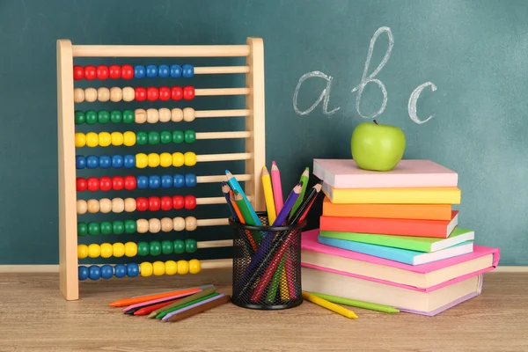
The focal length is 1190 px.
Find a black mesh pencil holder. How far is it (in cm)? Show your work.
Position in the image: (267, 265)
Opposite edges: (264, 212), (268, 309)
Apparent size = sqrt((268 - 264)**2 + (309 - 212)**2) = 97 px
Physical size ~ 12.7 cm
Distance = focal length * physical size / apparent size = 1190 * 12.7 / 97 = 155.8 cm
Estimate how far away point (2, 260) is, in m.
1.721
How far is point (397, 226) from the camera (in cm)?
156.9
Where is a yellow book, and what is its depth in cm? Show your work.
Position in the image: (393, 195)
Opposite edges: (325, 194), (460, 195)
Apparent size = sqrt((460 - 325)**2 + (195 - 194)**2) = 135 px
Physical size ~ 18.0 cm
Distance = focal length * physical size / apparent size = 1190 * 18.0 / 135 = 158.7 cm
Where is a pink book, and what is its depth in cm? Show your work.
Position in the image: (384, 179)
Opposite edges: (313, 173), (458, 177)
Apparent size = sqrt((458 - 313)**2 + (177 - 173)**2) = 145 px
Physical size ~ 19.3 cm
Distance = focal length * physical size / apparent size = 1190 * 19.3 / 145 = 158.4 cm
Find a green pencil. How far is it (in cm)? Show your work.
Position in the image: (356, 303)
Opposite edges: (311, 292), (399, 311)
Apparent size = sqrt((399 - 311)**2 + (311 - 292)**2) = 90 px
Physical size ~ 11.6 cm
Distance = focal length * physical size / apparent size = 1190 * 11.6 / 90 = 153.4 cm
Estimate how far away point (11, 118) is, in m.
1.693
